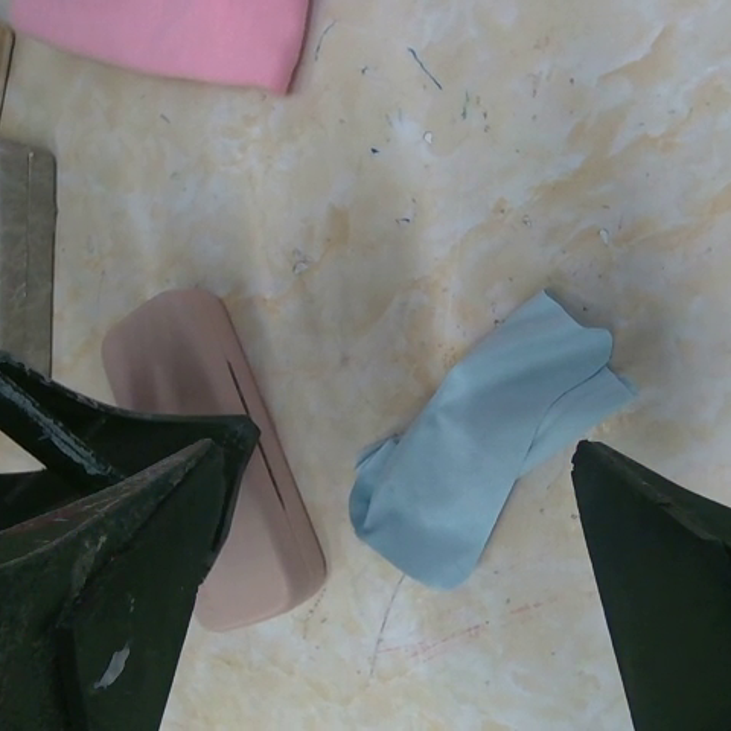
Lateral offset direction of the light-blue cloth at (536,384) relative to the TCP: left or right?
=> Right.
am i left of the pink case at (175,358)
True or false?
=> False.
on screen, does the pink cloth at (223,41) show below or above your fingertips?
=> In the photo, the pink cloth at (223,41) is above the fingertips.
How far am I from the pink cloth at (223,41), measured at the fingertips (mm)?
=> 223 mm, roughly.
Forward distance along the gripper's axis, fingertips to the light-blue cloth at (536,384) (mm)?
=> Roughly 60 mm ahead of the tips.
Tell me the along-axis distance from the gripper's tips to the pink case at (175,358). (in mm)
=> 106 mm along the approach axis.
